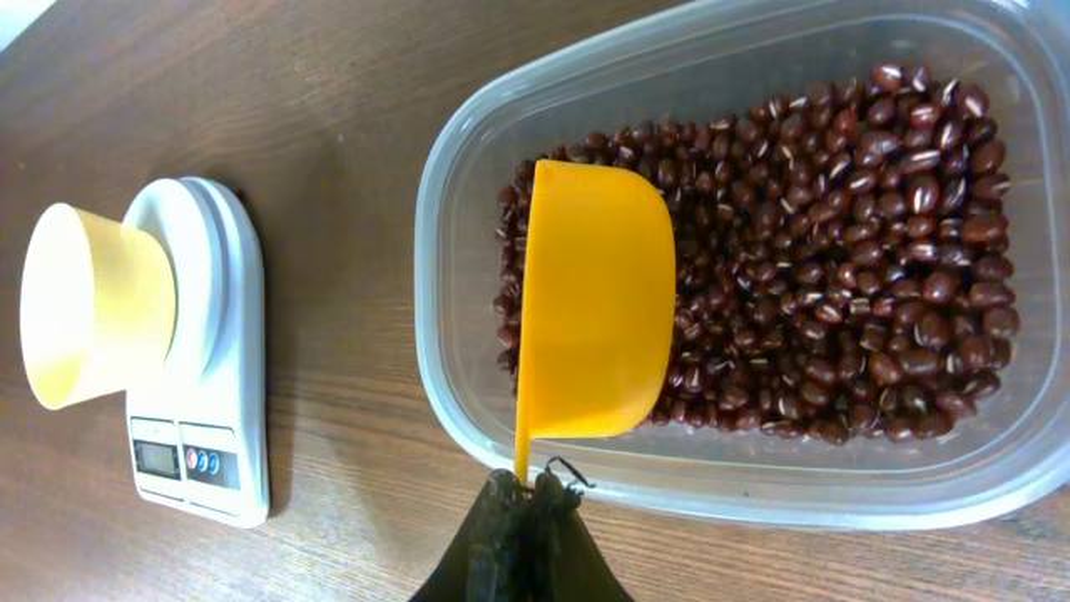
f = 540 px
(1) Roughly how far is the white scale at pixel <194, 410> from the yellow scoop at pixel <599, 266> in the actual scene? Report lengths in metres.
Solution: 0.338
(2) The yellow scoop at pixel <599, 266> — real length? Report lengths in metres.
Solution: 0.056
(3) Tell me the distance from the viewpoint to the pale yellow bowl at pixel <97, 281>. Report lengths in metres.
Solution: 0.284
